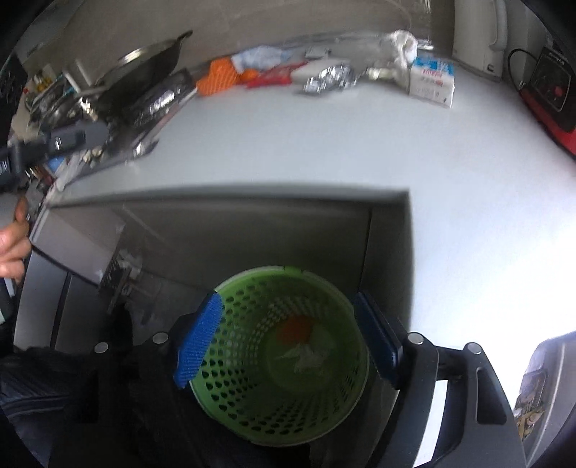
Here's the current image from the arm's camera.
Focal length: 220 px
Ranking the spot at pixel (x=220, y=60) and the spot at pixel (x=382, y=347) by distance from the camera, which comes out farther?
The farther one is the spot at pixel (x=220, y=60).
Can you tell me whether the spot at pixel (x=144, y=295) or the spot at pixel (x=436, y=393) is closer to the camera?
Pretty sure it's the spot at pixel (x=436, y=393).
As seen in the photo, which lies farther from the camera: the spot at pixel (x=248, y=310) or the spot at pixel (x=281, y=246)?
The spot at pixel (x=248, y=310) is deeper.
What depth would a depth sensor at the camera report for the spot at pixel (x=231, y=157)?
23.1 cm, roughly.
